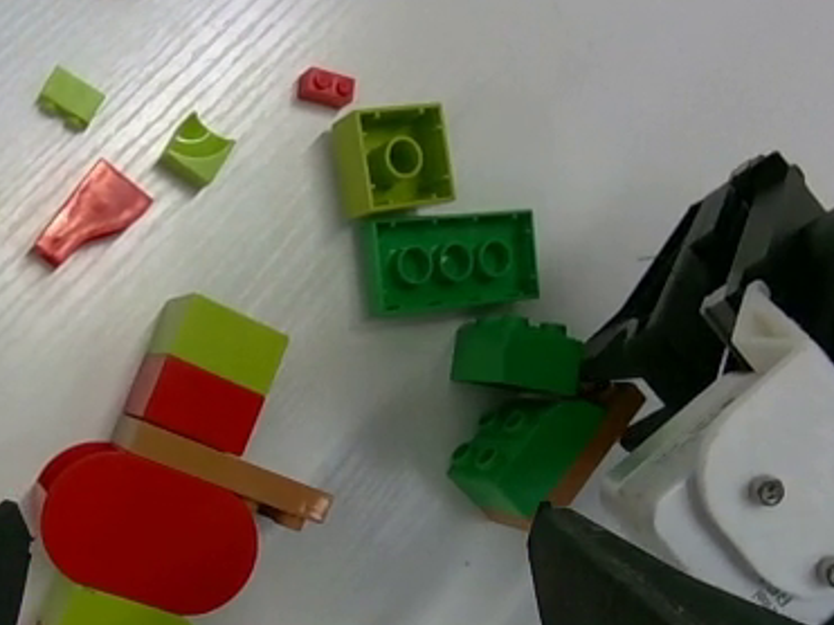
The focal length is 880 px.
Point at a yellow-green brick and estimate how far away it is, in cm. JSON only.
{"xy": [207, 336], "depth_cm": 25.0}
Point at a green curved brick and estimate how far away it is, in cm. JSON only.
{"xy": [198, 151], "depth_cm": 27.1}
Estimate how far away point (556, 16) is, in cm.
32.4
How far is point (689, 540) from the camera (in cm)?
15.9
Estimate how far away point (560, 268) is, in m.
0.33
